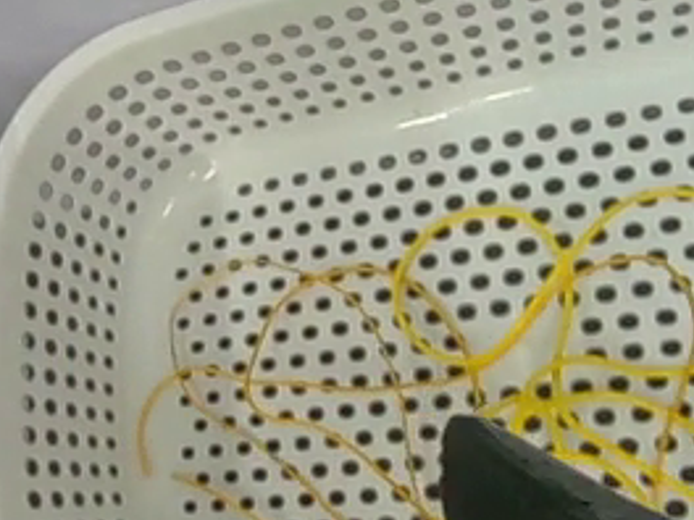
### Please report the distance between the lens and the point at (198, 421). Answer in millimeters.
Around 410 millimeters

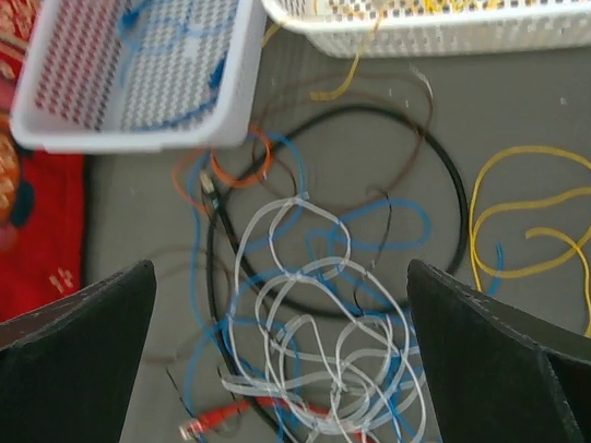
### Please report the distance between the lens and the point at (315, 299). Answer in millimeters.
Around 395 millimeters

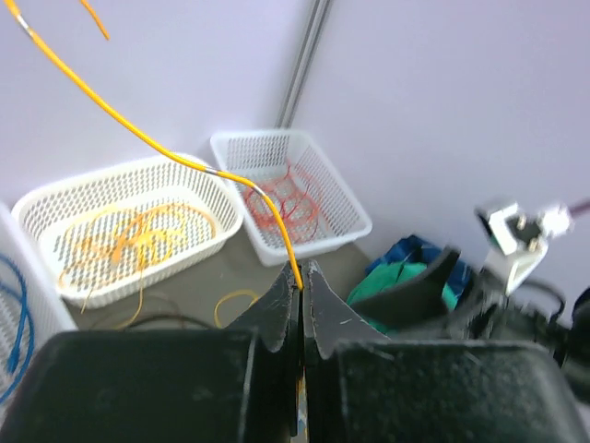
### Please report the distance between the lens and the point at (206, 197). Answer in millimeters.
Around 783 millimeters

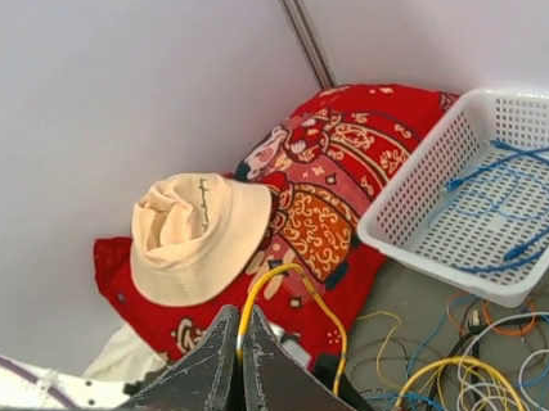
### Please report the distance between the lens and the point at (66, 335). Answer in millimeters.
Around 873 millimeters

